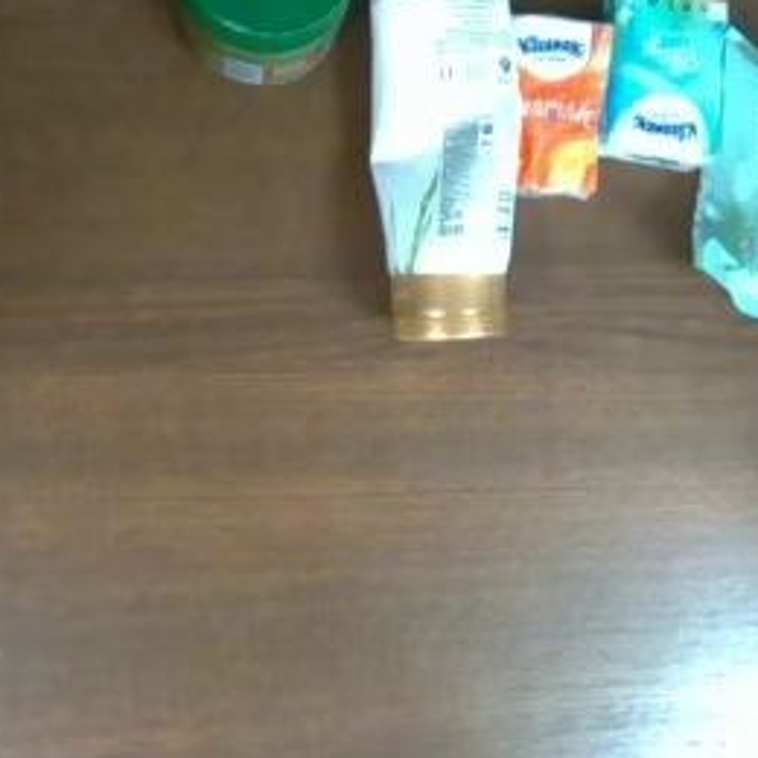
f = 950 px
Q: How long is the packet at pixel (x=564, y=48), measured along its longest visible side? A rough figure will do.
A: 3 inches
